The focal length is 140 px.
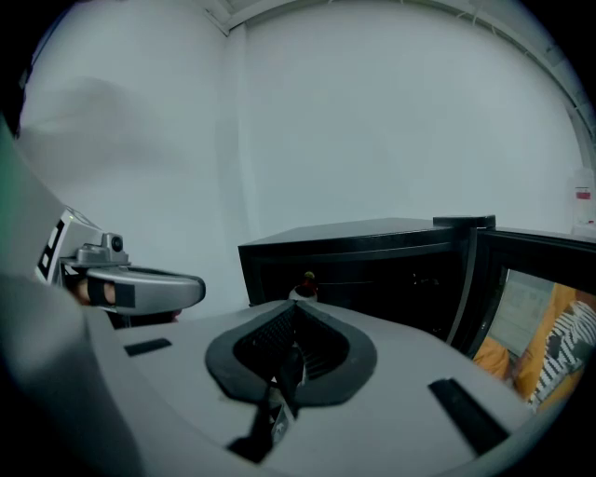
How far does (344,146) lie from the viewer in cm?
46.1

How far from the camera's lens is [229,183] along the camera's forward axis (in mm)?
560

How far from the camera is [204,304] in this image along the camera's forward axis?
0.46 meters

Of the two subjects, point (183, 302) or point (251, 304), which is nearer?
point (183, 302)

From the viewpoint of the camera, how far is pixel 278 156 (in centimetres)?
53.6

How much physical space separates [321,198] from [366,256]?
0.38 meters

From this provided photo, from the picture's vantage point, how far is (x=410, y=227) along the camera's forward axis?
0.18 metres

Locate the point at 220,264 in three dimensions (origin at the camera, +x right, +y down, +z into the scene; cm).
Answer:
(-33.9, 13.6, 56.9)

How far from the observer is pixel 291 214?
560 mm

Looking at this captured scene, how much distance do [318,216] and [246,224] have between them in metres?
0.30

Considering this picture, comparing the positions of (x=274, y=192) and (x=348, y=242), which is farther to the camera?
(x=274, y=192)

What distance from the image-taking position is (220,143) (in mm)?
549

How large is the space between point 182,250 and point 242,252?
1.188ft

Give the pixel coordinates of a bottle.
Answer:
[304, 283]

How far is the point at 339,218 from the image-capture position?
509mm

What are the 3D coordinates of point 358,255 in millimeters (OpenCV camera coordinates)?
(81, 29, 174)

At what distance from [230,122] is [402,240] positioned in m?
0.80

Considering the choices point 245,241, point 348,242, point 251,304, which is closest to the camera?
point 348,242
